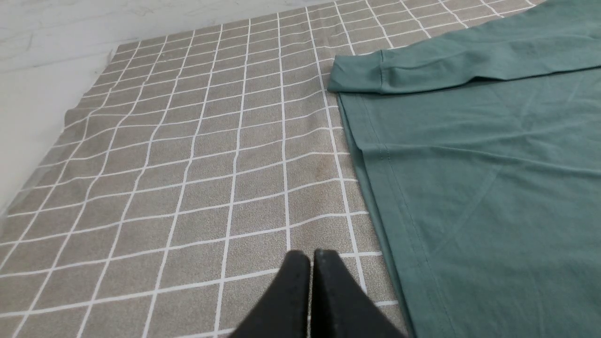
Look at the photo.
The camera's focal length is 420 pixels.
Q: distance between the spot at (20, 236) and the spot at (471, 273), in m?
Roughly 0.371 m in a straight line.
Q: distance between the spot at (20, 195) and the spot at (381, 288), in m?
Roughly 0.374 m in a straight line.
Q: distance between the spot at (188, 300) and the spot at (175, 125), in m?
Roughly 0.248 m in a straight line.
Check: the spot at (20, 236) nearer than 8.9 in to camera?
No.
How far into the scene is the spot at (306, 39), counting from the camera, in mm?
The depth is 607 mm.
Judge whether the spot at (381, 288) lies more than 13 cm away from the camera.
Yes.
